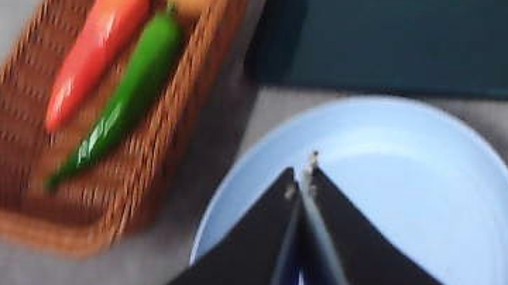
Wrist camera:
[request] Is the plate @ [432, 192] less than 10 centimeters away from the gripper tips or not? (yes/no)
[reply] no
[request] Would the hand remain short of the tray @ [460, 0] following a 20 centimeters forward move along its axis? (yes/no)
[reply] yes
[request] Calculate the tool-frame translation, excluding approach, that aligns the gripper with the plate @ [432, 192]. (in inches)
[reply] right by 3.0 inches, down by 5.3 inches
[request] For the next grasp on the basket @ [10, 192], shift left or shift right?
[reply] left
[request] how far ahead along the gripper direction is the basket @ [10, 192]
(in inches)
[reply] 11.2 inches
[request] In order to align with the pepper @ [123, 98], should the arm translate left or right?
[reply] left
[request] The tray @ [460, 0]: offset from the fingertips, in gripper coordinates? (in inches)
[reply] right by 4.3 inches, down by 1.8 inches, forward by 11.8 inches
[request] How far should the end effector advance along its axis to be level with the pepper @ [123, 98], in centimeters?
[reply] 30.6 centimeters
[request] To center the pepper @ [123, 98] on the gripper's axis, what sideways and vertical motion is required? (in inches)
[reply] left by 5.1 inches, down by 4.7 inches
